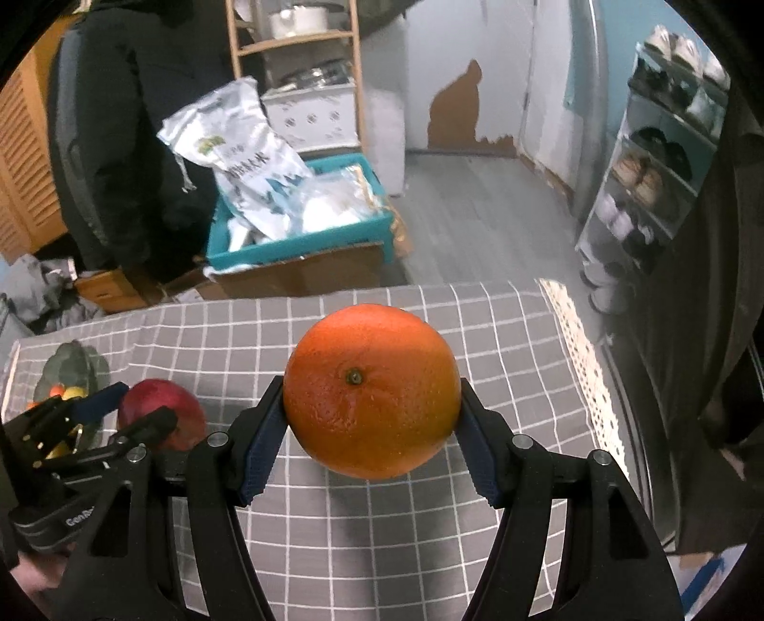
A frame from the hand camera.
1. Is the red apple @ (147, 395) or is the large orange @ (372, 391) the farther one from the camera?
the red apple
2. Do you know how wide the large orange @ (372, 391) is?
6.1 centimeters
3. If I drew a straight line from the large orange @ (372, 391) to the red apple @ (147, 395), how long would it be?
17.0 centimeters
